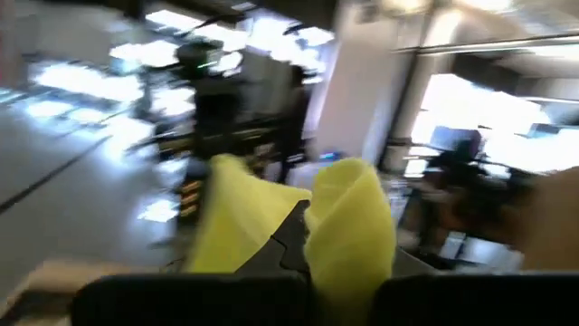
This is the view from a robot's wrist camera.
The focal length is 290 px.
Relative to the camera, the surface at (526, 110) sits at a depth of 337.9 centimeters.
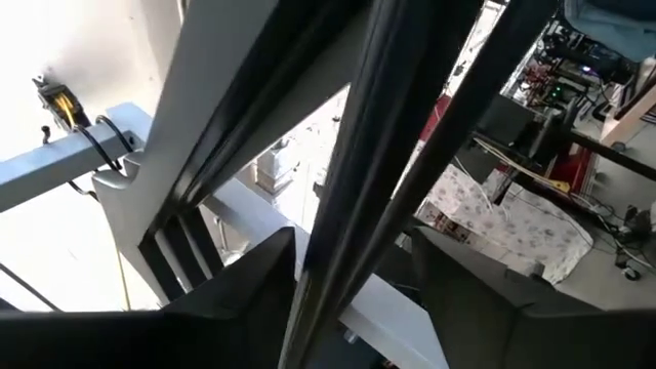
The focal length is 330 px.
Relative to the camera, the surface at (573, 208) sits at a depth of 229.1 centimeters.
